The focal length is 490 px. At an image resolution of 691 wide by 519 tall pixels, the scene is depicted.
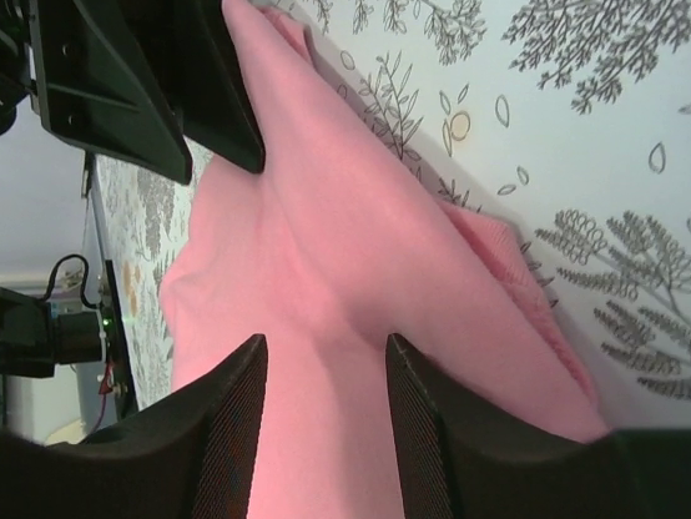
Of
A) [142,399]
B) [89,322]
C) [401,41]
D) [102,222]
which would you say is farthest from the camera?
[102,222]

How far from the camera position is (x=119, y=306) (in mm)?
577

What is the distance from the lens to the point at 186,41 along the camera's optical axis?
23.0 cm

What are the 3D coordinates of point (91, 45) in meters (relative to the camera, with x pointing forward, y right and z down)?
(0.209, -0.109, -0.092)

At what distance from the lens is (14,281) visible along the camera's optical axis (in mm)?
848

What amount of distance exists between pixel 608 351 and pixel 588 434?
1.8 centimetres

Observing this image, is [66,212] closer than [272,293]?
No

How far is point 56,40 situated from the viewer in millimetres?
204

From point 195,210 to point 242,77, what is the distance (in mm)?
87

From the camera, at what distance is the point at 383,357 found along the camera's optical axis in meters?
0.15

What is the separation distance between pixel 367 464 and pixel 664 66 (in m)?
0.13

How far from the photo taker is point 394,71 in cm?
15.9

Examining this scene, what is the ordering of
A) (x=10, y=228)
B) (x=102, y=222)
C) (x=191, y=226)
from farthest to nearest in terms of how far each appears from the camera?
(x=10, y=228)
(x=102, y=222)
(x=191, y=226)

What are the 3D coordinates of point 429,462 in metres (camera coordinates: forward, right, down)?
(0.081, 0.014, 0.034)

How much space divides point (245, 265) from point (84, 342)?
0.43m

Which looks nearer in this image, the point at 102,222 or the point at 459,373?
the point at 459,373

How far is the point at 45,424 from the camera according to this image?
222.7cm

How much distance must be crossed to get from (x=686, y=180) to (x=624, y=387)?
4.2 cm

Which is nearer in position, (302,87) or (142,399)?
(302,87)

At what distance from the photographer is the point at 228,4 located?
0.698 ft

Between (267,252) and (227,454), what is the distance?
0.397 feet

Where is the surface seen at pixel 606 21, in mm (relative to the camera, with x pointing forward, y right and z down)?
(104, 54, -49)

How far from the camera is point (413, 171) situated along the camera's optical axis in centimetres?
15.2
